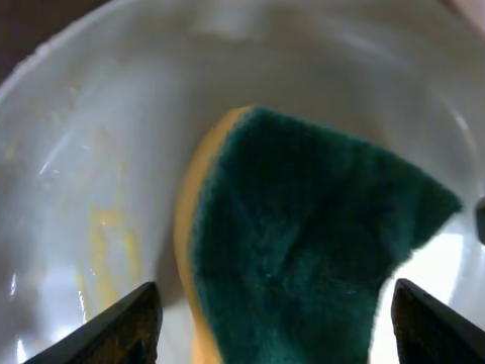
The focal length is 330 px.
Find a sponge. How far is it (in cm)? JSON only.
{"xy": [308, 211], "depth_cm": 7.2}
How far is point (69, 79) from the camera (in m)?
0.085
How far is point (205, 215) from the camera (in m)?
0.070
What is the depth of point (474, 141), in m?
0.127
